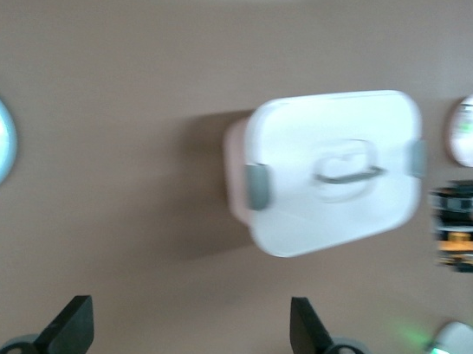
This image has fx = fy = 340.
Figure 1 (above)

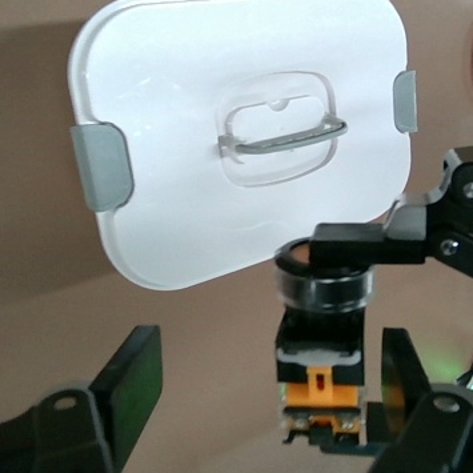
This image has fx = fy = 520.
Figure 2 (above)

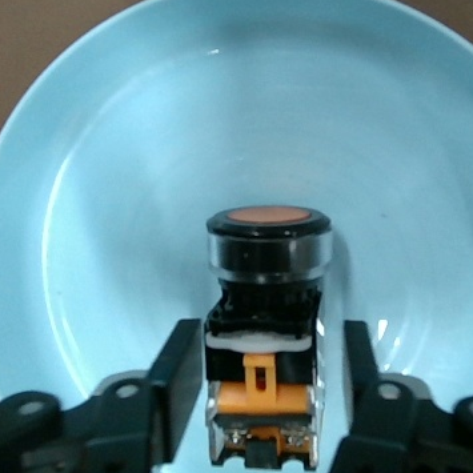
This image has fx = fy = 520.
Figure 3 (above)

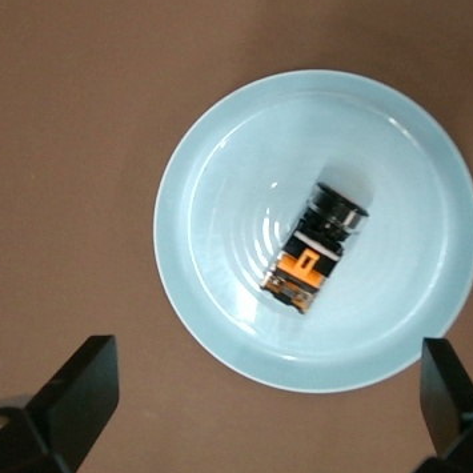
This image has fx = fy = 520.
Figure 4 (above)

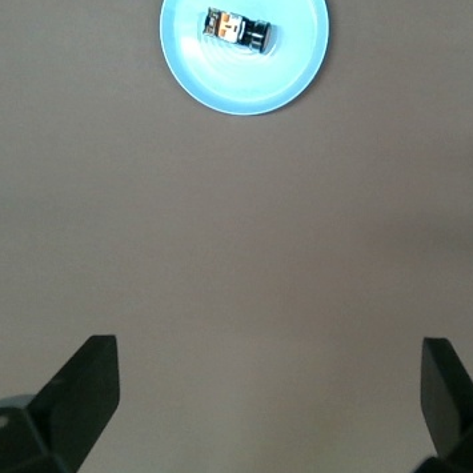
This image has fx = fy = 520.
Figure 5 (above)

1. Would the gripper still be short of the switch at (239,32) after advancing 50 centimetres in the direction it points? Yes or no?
No.
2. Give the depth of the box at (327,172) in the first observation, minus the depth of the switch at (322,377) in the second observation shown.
33 centimetres.
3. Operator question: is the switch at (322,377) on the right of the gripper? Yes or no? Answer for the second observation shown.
Yes.
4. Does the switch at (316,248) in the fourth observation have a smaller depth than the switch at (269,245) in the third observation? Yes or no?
No.
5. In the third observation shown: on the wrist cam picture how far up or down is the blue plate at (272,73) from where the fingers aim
Up 9 centimetres.
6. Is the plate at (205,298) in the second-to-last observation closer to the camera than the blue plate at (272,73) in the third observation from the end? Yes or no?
No.
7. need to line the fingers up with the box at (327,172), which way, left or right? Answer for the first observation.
Right.
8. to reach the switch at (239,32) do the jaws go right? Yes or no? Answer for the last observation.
No.
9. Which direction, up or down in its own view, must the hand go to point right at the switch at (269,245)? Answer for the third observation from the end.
Up.
